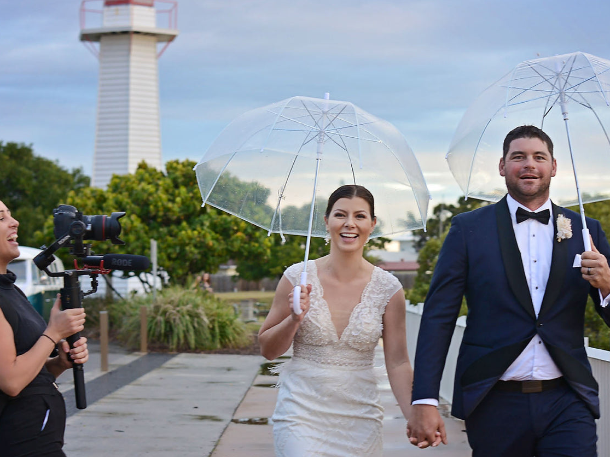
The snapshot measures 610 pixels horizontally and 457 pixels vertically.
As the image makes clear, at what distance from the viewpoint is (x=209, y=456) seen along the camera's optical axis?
8.25m

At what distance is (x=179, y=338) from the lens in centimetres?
1826

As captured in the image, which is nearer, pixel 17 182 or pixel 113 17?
pixel 113 17

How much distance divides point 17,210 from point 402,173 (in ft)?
162

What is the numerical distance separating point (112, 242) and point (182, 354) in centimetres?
1396

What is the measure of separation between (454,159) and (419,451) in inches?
168

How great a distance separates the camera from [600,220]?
2379 centimetres

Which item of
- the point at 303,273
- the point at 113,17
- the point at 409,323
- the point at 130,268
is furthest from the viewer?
the point at 113,17

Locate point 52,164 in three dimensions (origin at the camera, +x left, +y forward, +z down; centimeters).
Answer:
(1602, 5437, -404)

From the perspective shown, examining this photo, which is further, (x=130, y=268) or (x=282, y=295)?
(x=282, y=295)

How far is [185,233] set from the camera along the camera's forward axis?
2264 centimetres

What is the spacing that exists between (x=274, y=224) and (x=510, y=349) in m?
2.12

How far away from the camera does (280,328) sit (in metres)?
4.41

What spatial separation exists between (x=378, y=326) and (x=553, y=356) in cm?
113

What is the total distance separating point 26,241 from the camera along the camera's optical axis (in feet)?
173

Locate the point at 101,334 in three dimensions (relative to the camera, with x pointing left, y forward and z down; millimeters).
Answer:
(3460, 14569, 1800)

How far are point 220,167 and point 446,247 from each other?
191 centimetres

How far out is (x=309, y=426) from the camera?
176 inches

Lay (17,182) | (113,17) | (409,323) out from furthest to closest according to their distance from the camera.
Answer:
(17,182)
(113,17)
(409,323)

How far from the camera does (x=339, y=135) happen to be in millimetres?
5185

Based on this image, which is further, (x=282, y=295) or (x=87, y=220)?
(x=282, y=295)

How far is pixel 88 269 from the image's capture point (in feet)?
12.7

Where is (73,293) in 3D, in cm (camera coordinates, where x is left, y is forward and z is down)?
(101, 375, 28)
